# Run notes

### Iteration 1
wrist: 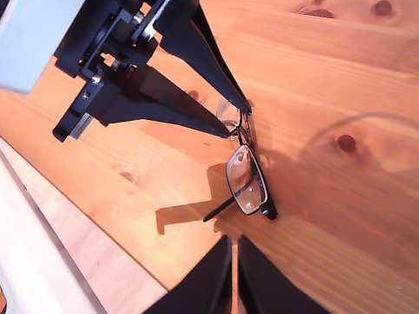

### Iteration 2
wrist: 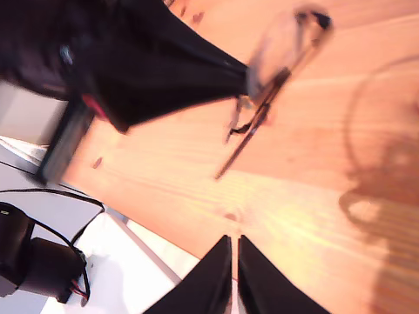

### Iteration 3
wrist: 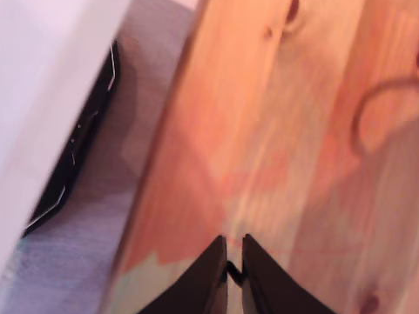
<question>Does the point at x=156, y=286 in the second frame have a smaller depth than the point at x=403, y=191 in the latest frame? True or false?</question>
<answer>False</answer>
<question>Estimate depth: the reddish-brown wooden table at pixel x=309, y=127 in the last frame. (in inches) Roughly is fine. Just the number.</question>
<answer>9</answer>
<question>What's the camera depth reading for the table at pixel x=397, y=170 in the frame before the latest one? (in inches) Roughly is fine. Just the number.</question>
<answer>9</answer>
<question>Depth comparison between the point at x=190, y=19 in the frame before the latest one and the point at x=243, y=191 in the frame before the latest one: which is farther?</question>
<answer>point at x=190, y=19 in the frame before the latest one</answer>
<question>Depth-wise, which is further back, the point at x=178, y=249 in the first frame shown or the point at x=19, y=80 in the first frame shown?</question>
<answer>point at x=178, y=249 in the first frame shown</answer>
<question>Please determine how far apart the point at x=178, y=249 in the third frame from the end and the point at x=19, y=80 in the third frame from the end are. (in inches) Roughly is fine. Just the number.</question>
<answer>6</answer>
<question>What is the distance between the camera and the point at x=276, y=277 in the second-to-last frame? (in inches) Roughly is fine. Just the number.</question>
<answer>4</answer>
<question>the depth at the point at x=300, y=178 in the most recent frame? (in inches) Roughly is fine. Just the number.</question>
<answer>9</answer>
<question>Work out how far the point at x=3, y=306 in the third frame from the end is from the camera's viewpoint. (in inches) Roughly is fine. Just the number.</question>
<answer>11</answer>
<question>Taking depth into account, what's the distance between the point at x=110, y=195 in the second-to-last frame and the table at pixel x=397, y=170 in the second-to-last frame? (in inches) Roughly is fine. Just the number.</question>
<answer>17</answer>
